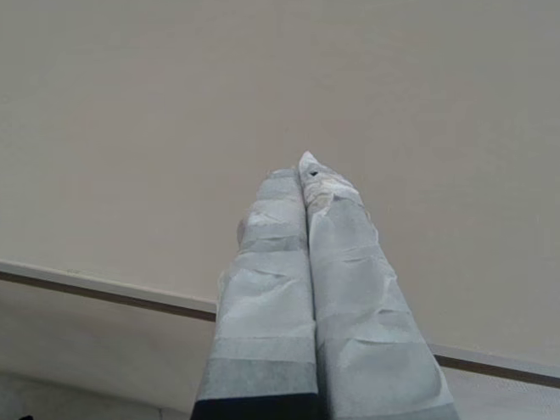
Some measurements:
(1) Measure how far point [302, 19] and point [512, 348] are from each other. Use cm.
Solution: 15.8 cm
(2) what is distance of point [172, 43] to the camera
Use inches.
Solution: 9.2 in
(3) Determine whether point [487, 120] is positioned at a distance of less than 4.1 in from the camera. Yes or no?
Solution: no
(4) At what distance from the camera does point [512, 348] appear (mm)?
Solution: 187 mm
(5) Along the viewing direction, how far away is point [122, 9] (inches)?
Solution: 9.5 in
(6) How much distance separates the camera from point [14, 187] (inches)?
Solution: 8.1 in
